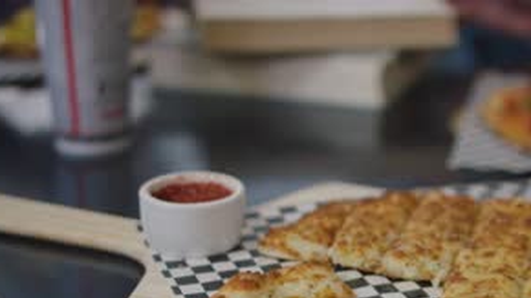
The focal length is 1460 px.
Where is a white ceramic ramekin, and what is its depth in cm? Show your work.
Location: (193, 216)
Edge pixels: (141, 218), (242, 214)
Apparent size = sqrt((242 - 141)^2 + (218 - 214)^2) = 101 px
Real size: about 6.9 cm
Depth = focal length * real size / apparent size = 1460 * 6.9 / 101 = 99.7 cm
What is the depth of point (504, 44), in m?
1.756
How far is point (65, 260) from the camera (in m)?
1.022
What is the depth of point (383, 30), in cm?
139.9
